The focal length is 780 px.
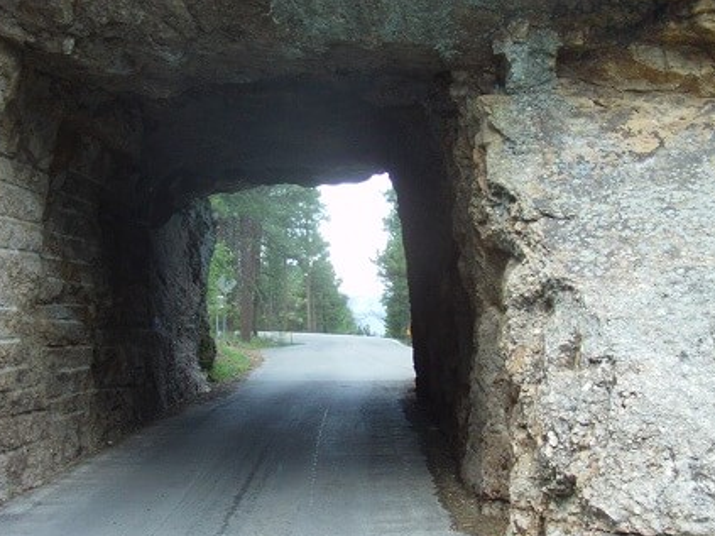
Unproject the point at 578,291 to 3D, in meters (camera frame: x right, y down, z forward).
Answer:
(1.62, 0.17, 5.78)

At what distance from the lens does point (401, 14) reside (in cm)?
700

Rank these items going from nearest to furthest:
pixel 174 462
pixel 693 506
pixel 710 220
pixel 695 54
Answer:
pixel 693 506 < pixel 710 220 < pixel 695 54 < pixel 174 462

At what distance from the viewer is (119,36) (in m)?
7.17

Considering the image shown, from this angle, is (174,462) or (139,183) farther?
(139,183)

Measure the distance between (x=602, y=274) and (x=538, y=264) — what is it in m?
0.54

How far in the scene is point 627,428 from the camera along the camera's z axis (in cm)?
480

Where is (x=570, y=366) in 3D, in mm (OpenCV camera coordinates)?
(1500, 691, 5580)

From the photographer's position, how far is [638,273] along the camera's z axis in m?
5.72

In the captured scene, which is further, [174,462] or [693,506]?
[174,462]

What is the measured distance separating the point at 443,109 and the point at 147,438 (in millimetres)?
5614

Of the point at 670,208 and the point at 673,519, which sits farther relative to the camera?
the point at 670,208

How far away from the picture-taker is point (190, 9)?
6.90 meters

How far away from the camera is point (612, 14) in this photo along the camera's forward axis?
696cm

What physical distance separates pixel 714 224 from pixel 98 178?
22.5 feet

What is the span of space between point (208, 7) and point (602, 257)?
400 centimetres

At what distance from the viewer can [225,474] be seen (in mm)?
8223

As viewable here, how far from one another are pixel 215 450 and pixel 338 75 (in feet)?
15.3

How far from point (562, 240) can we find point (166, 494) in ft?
14.2

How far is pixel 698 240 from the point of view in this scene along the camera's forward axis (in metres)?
5.84

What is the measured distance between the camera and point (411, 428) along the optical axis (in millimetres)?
11018

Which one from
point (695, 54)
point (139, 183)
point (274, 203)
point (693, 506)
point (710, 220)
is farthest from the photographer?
point (274, 203)

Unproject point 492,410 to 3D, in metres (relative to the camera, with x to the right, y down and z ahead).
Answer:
(1.19, 1.25, 6.95)
